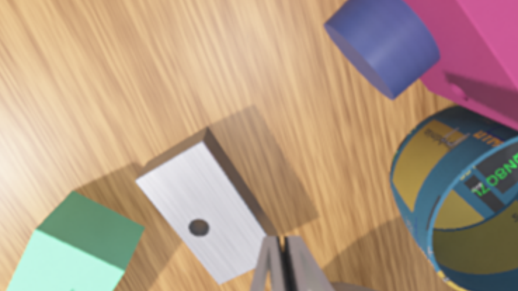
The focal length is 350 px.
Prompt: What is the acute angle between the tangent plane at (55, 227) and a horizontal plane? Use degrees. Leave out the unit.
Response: 90

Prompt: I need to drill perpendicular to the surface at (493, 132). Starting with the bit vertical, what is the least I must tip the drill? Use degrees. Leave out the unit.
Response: 89

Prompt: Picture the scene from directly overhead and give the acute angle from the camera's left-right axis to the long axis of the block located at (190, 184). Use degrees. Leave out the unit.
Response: 60

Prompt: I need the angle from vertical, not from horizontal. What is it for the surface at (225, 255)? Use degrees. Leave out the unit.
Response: 90

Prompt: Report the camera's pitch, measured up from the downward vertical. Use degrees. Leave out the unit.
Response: 20

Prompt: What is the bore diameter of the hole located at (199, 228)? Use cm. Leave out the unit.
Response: 1.2

